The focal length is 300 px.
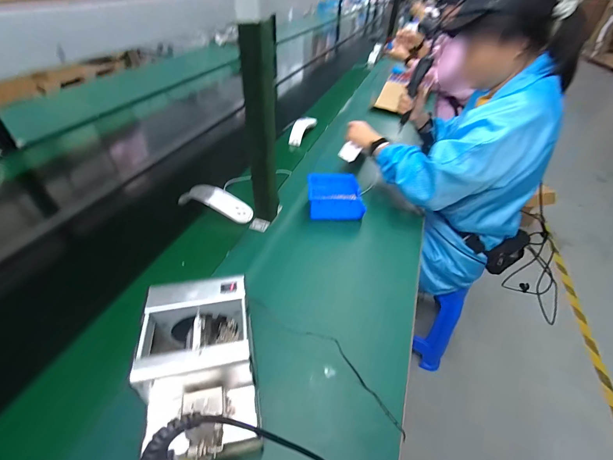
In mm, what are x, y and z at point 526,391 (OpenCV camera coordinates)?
(973, 714, 1318)

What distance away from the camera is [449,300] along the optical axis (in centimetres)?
103.2

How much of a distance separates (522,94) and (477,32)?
0.18 meters

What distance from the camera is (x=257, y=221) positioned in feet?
2.34

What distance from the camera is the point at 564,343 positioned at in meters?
1.31

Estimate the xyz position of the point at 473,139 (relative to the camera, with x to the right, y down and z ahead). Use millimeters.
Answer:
(370, -200, 657)

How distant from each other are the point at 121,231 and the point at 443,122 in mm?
1357

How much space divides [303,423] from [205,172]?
1.33 metres

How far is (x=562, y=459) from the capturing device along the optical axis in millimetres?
1120

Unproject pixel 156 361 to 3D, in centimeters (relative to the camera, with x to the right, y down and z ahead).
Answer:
(-16.8, 14.7, 33.2)

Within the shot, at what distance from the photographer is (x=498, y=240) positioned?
2.783 ft

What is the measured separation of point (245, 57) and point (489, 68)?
22.98 inches

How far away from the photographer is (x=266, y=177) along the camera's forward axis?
62.5 cm

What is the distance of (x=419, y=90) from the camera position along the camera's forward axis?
89.2 centimetres

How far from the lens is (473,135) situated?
2.175 feet

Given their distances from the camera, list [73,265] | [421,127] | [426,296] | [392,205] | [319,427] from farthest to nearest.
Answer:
[426,296]
[73,265]
[421,127]
[392,205]
[319,427]

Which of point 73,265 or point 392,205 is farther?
point 73,265

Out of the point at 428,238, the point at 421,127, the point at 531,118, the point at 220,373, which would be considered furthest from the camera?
the point at 421,127

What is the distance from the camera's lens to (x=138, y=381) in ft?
1.02

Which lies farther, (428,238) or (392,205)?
(428,238)

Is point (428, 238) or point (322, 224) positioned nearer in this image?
point (322, 224)

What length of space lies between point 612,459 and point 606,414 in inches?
5.89

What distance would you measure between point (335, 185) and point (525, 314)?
1322 mm
